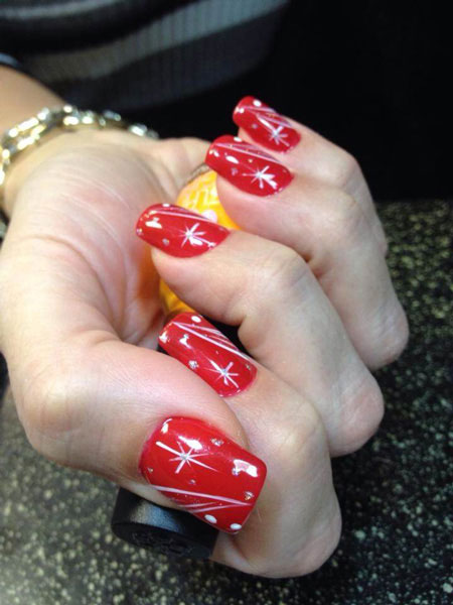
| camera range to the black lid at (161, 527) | 15.8 centimetres |
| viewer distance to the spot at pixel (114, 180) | 20.2 centimetres |
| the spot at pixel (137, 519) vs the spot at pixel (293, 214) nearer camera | the spot at pixel (137, 519) |
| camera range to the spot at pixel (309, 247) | 19.3 centimetres |
